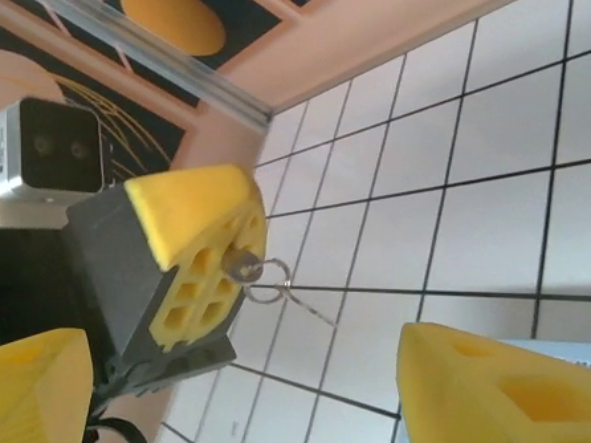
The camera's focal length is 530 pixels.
Query: Estimate the straight-line distance from the gripper tips to the point near (240, 261). I need it in centimeters. Answer in JSON.
Result: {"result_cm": 8.4}
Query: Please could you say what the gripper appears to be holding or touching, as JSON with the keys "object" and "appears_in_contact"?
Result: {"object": "small metallic item with thin rings", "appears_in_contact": true}
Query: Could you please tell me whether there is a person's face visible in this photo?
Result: No, there is no person's face visible in the photo.
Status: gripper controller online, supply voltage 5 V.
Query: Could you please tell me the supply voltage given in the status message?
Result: The supply voltage is 5 V.
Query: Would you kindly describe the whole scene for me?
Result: This is a tilted, slightly blurry close-up of yellow and black gripper parts over a surface of white square tiles with dark lines between them. A small metallic item with thin rings is seen against a yellow pad with holes in it. A colourful patterned area with dark, peach and orange-yellow shapes is visible toward the top left.
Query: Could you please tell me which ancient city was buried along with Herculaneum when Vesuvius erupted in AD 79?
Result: Pompeii
